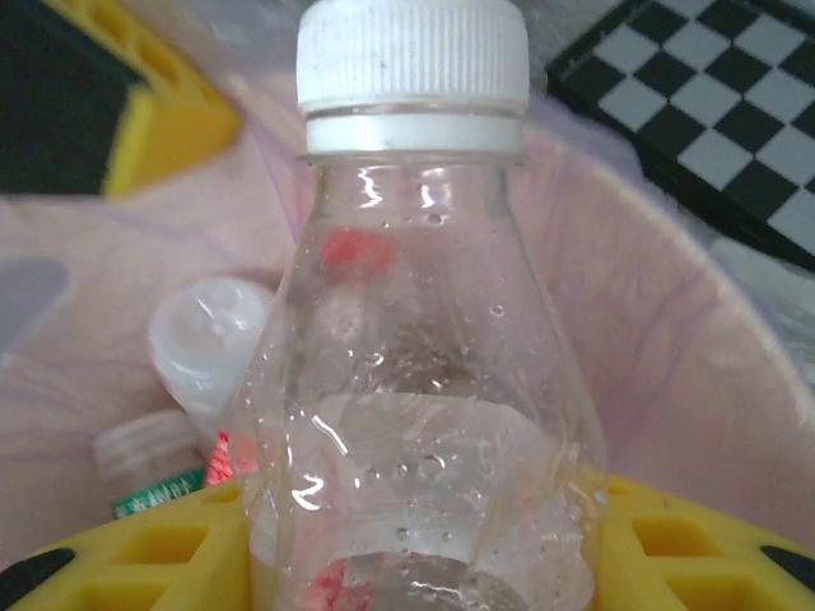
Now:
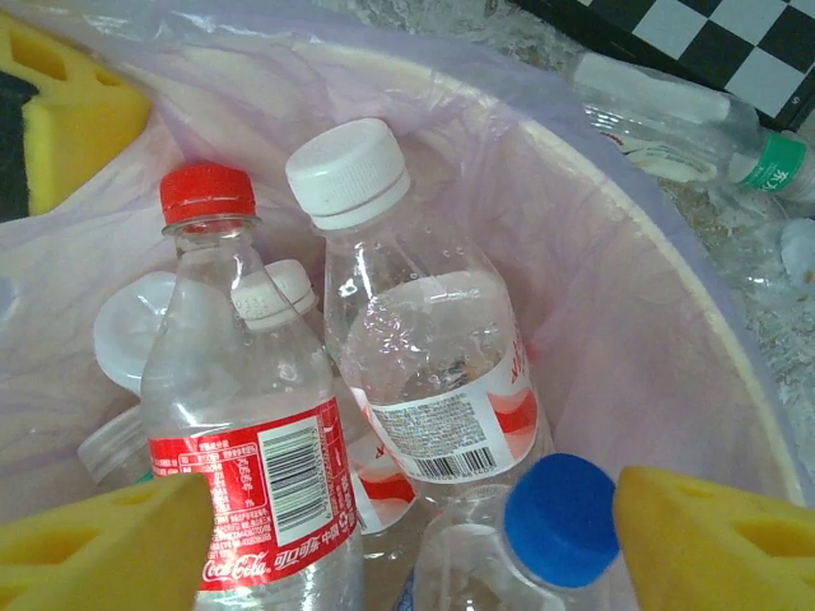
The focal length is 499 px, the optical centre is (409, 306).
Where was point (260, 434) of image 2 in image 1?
out of view
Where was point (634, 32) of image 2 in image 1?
[769, 222]
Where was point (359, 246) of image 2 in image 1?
moved
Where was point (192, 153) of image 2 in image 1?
moved
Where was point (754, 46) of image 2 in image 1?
out of view
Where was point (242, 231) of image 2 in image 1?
moved
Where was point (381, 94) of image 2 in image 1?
moved
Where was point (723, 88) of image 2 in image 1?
out of view
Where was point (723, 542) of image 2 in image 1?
on the gripper
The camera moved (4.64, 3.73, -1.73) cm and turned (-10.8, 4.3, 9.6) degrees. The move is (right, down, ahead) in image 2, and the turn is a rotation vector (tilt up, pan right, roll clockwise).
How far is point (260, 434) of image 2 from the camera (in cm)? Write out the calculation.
Match in image 1: out of view, so can't triangulate
Depth ~ 14.5 cm
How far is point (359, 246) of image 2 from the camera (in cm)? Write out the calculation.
Match in image 1: it moved, so can't triangulate
Depth ~ 13.9 cm
